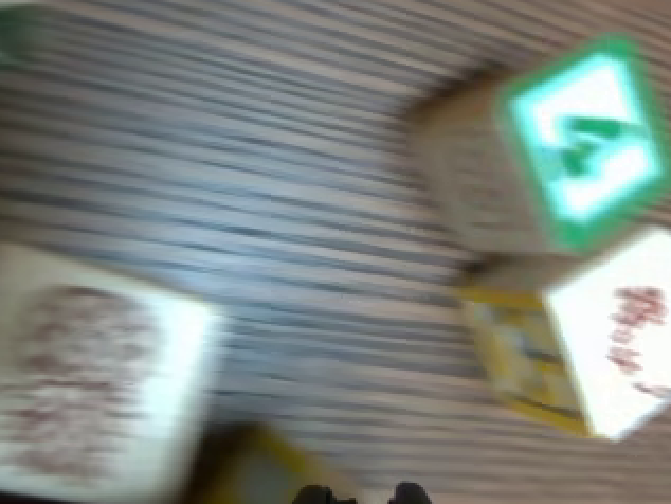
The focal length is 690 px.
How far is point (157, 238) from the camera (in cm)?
12.0
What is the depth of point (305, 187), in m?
0.13
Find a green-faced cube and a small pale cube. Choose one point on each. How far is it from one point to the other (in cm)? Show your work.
Green-faced cube: pixel (542, 147), depth ≈ 11.3 cm
Small pale cube: pixel (595, 333), depth ≈ 12.1 cm
Difference in the image plane ≈ 3.3 cm
Depth difference = 12.1 - 11.3 = 0.8 cm
Total distance = √(difference in the image plane² + depth difference²) = √(3.3² + 0.8²) = 3.4 cm
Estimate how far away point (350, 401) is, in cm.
13.6
